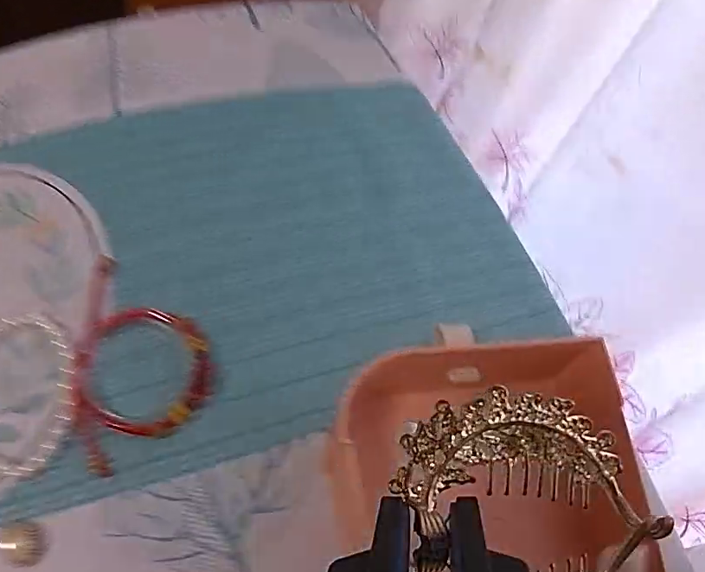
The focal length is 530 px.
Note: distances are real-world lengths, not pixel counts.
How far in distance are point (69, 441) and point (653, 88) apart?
391 mm

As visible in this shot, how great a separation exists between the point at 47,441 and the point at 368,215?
0.211 meters

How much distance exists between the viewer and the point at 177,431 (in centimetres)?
22.2

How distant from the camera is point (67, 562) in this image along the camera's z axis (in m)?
0.180

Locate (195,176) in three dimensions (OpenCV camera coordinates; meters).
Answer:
(-0.093, -0.066, 0.299)

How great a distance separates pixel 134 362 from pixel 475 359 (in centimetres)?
15.8

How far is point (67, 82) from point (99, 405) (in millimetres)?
243

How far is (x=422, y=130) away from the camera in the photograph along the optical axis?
0.365 metres

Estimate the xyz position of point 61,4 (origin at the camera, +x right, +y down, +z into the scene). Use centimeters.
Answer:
(-50.1, -48.8, 70.6)

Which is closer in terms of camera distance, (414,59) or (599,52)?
(599,52)

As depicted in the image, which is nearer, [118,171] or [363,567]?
[363,567]

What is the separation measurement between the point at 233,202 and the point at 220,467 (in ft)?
0.483

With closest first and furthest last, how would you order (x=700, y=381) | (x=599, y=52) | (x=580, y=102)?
(x=700, y=381), (x=599, y=52), (x=580, y=102)

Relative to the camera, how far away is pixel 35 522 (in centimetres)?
18.4

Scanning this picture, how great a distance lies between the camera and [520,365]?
247mm

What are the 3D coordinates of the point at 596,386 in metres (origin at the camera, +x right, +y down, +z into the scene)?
(0.121, 0.048, 0.241)

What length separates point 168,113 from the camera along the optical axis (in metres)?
0.322

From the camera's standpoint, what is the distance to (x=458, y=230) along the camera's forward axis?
32.1 cm

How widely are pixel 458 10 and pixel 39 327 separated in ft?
1.824

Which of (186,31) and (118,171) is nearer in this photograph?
(118,171)

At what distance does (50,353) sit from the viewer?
0.226m

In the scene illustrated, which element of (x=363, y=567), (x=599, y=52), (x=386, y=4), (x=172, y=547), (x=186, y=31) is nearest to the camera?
(x=363, y=567)

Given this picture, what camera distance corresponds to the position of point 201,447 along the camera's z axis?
221mm
